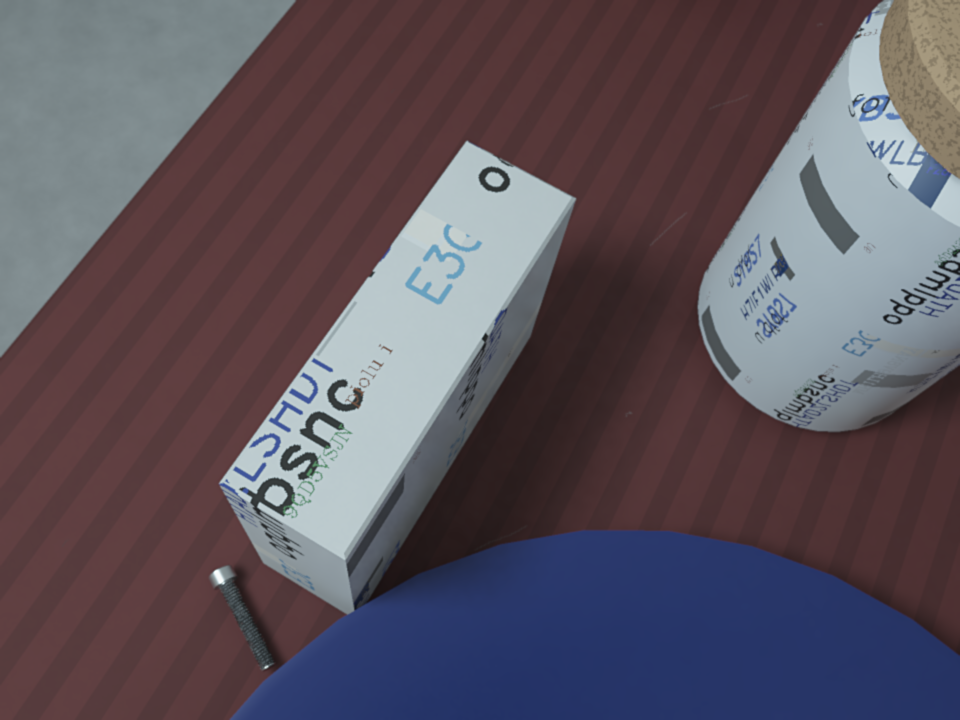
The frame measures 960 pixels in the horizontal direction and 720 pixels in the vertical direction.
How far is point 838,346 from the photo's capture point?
8.77 inches

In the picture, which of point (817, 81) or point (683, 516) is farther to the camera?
point (817, 81)

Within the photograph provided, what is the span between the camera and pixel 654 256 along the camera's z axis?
28.8 centimetres

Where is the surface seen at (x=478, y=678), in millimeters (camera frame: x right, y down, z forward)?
(0, 74, 223)

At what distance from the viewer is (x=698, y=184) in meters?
0.300

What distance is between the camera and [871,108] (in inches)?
7.15

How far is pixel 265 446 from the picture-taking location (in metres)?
0.178

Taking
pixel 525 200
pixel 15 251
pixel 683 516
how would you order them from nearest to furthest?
1. pixel 525 200
2. pixel 683 516
3. pixel 15 251

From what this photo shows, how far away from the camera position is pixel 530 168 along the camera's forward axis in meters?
0.297

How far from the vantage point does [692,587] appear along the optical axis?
0.231 metres

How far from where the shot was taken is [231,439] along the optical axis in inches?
9.98

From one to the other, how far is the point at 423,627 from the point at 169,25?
1357 mm

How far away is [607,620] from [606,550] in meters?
0.017

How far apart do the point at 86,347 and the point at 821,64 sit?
9.86 inches

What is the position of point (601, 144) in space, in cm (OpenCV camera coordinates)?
(3.8, -6.8, 30.3)

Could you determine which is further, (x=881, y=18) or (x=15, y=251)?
(x=15, y=251)

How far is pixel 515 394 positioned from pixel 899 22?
0.134m
